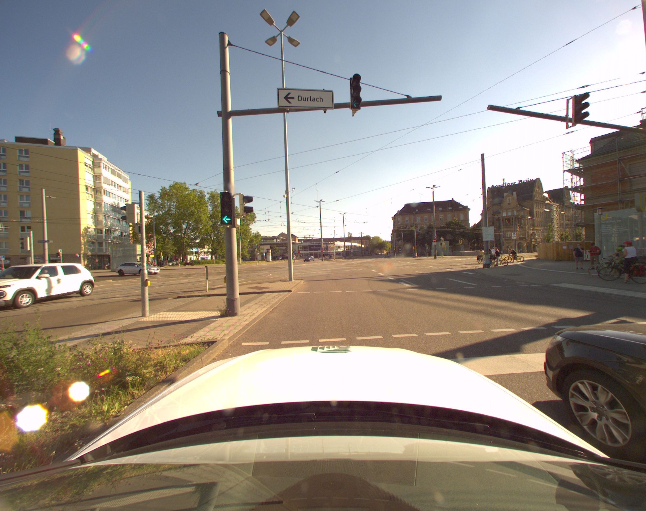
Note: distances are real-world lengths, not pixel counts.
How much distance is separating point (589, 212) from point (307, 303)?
3511 centimetres

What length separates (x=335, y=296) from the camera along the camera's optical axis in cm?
907

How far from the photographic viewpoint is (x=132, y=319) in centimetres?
647

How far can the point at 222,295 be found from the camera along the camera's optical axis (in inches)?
390

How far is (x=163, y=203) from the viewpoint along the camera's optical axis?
180 feet

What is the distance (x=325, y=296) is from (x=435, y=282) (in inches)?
282

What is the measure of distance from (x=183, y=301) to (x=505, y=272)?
66.6ft

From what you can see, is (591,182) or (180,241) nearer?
(591,182)

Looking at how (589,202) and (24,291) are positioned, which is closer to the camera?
(24,291)

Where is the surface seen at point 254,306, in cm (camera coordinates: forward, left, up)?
(732, 220, -156)

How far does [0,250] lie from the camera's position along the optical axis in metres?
41.9

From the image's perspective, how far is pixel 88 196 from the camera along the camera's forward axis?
48050mm

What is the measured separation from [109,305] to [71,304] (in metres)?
2.03

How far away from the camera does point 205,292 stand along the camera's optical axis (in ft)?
34.1

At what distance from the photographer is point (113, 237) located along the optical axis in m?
53.8

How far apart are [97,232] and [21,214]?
10082 mm

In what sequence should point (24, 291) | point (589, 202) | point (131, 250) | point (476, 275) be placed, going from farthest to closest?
1. point (131, 250)
2. point (589, 202)
3. point (476, 275)
4. point (24, 291)

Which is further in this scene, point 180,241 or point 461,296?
point 180,241

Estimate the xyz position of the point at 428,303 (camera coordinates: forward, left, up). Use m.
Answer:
(7.60, -3.19, -1.53)

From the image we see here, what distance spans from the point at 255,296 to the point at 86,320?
4.69 meters

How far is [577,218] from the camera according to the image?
26393 mm

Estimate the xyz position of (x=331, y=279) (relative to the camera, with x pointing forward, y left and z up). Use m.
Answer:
(15.72, -0.23, -1.60)

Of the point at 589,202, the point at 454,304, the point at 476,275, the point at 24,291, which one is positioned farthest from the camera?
the point at 589,202
